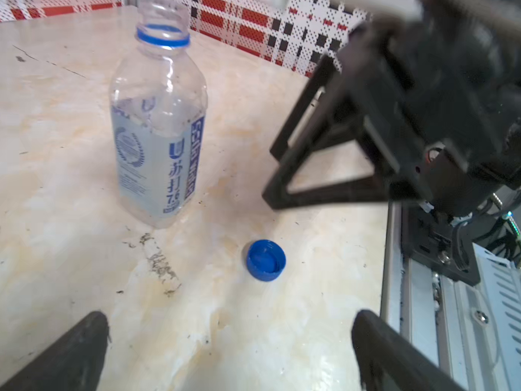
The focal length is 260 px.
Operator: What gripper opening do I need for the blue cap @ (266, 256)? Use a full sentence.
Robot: The blue cap @ (266, 256) is approximately 3.2 centimetres in width.
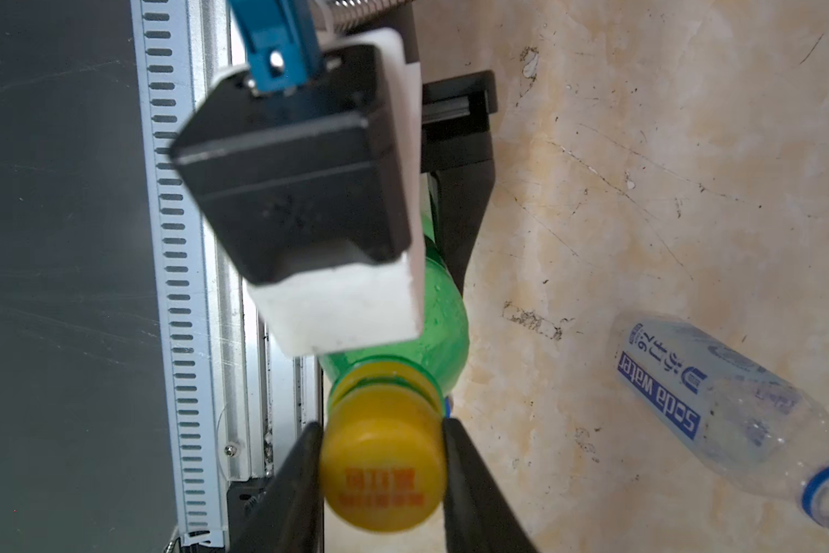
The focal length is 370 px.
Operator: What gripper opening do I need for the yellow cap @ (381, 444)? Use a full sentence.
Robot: The yellow cap @ (381, 444) is approximately 2.7 centimetres in width.
